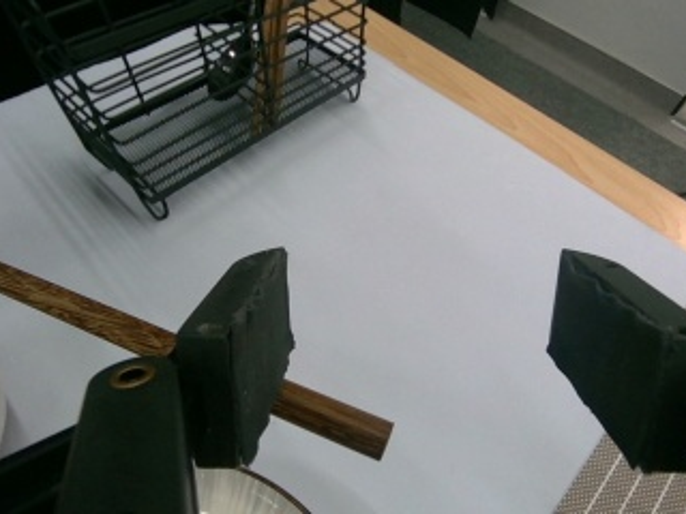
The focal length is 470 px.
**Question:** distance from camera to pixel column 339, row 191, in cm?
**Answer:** 34.4 centimetres

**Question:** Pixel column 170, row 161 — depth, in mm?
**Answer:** 344 millimetres

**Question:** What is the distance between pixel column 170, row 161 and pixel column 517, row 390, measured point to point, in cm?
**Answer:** 27.9 centimetres

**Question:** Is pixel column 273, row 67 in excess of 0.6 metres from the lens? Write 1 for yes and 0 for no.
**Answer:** 0

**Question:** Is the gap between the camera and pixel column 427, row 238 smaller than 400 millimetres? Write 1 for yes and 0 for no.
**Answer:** 1

